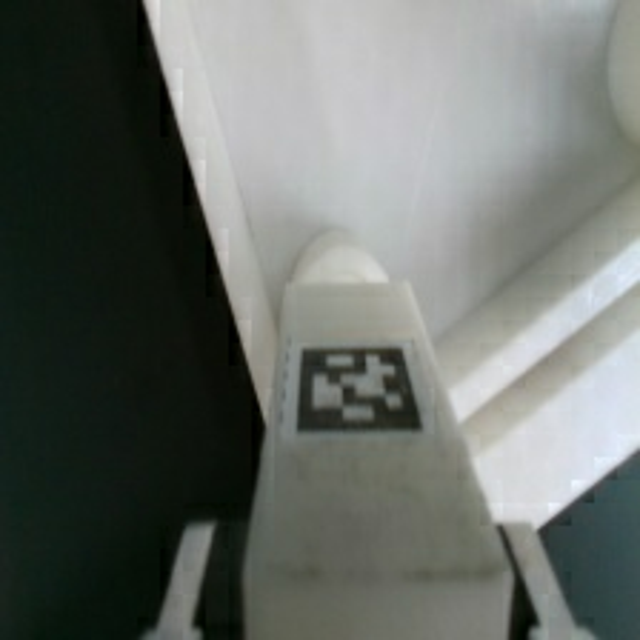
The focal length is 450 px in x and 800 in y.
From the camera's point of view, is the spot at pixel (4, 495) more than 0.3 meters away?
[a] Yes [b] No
[b] No
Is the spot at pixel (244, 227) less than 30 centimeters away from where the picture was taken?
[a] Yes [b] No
[a] Yes
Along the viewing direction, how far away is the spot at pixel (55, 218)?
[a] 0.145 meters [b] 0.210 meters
[a] 0.145 meters
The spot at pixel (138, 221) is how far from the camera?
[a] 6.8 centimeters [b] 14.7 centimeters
[b] 14.7 centimeters
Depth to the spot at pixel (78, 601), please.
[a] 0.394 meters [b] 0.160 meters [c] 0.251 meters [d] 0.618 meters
[b] 0.160 meters
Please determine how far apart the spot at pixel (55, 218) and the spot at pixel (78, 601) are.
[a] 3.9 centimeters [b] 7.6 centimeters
[b] 7.6 centimeters
